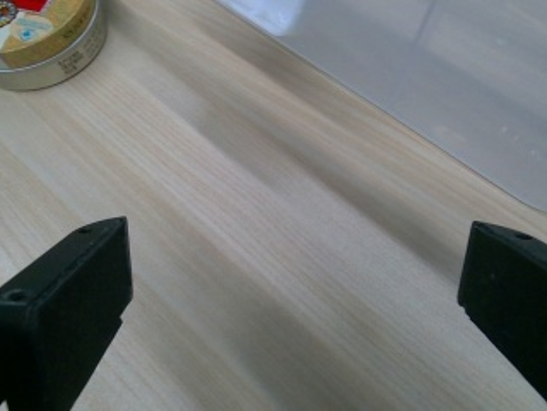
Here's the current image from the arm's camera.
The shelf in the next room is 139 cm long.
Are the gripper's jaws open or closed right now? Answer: They're open.
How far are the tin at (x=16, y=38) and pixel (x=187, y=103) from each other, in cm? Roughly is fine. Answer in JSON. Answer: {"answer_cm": 7}
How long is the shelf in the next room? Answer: The shelf in the next room is 139 cm long.
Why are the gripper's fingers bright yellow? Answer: They're actually black.
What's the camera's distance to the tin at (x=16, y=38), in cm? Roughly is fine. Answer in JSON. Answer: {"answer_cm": 15}
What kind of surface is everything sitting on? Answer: It's a pale surface with a light wood-grain pattern.
